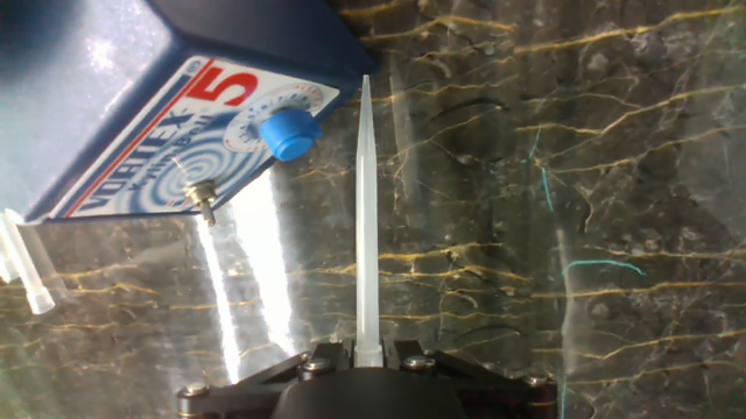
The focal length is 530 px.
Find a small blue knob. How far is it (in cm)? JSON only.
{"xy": [287, 133], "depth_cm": 22.7}
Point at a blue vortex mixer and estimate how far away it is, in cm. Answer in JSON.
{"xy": [153, 105], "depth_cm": 18.3}
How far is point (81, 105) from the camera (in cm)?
17.7
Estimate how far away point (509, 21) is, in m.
0.265
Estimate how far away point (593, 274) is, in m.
0.311
